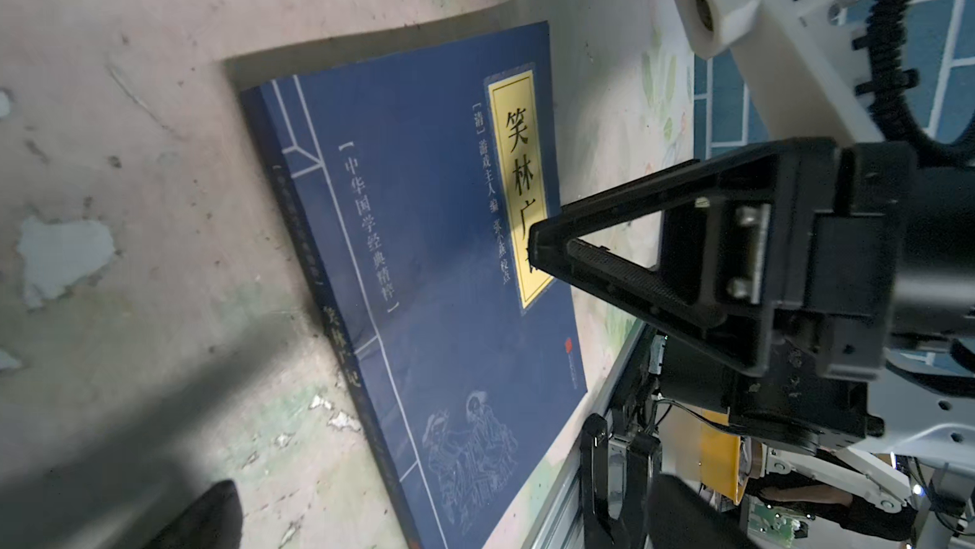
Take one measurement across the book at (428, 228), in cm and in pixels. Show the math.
Physical span: about 18.2 cm
Edge pixels: (392, 55), (492, 530)
Span in the image = sqrt((492 - 392)^2 + (530 - 55)^2) = 485 px
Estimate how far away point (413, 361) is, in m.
0.136
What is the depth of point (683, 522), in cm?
7.6
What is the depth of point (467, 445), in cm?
16.4
